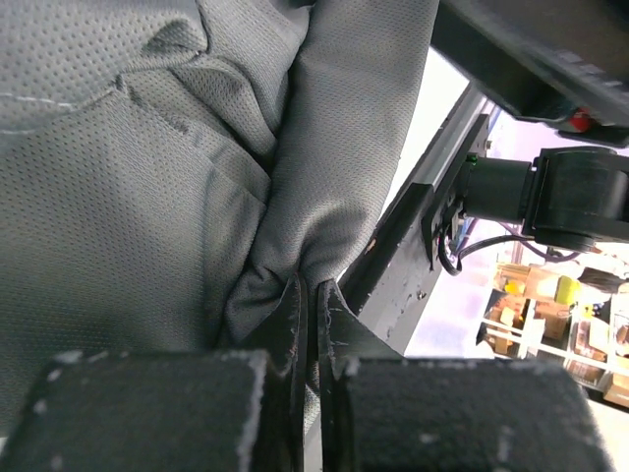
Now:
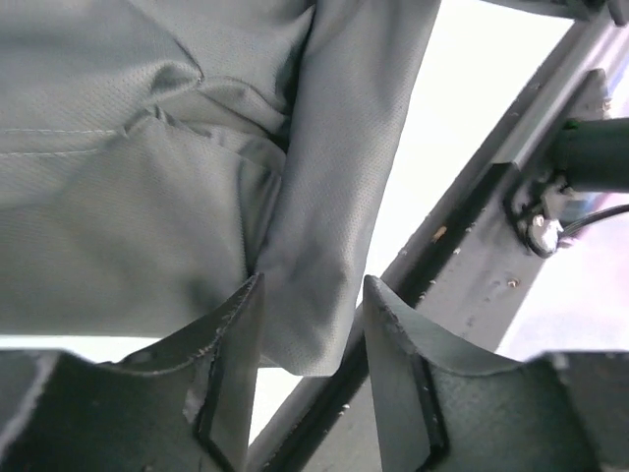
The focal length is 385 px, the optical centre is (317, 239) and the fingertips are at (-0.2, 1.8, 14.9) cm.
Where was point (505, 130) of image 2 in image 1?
[425, 155]
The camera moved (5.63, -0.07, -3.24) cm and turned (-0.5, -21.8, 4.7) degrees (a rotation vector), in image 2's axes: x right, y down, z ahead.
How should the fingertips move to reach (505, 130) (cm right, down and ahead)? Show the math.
Same point in image 1: (425, 155)
Lens distortion: small
Corrected for the turn = (425, 155) rotated by (0.5, 21.8, -4.7) degrees = (602, 116)
Disparity in x = 602 − 505 = 97 px
Pixels from centre = 602 − 317 = 285 px
Depth = (focal length × move right − pixels from centre × move ahead) ÷ disparity = (385 × 5.63 − 285 × (-3.24)) ÷ 97 = (2167.55 − (-923.4)) ÷ 97 = 3090.95 ÷ 97 = 31.9 cm
Right of the camera = (x − centre x) × depth ÷ focal length = (505 − 317) × 31.9 ÷ 385 = 15.6 cm
Down from the camera = (y − centre y) × depth ÷ focal length = (130 − 239) × 31.9 ÷ 385 = -9.0 cm
From the fingertips = (right, down, depth) − fingertips = (15.6, -9.0, 31.9) − (-0.2, 1.8, 14.9) = (15.8, -10.8, 17.0) cm
Is that point where the fingertips would close? no
